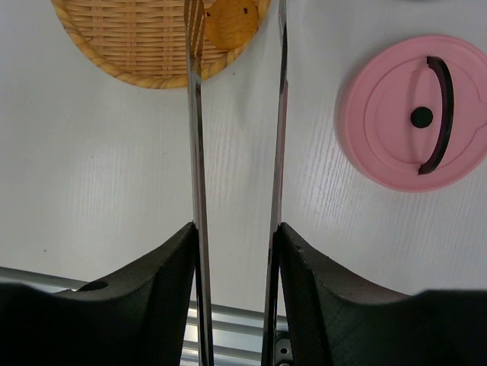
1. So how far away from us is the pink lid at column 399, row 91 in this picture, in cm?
23.3 cm.
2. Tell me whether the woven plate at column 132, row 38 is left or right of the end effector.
Left.
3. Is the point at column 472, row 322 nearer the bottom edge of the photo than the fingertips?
Yes.
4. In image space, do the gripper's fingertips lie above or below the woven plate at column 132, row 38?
Below.
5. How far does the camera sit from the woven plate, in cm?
24.0 cm.
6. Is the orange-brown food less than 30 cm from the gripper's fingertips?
Yes.
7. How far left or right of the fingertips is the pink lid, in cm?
Right: 12.7 cm.
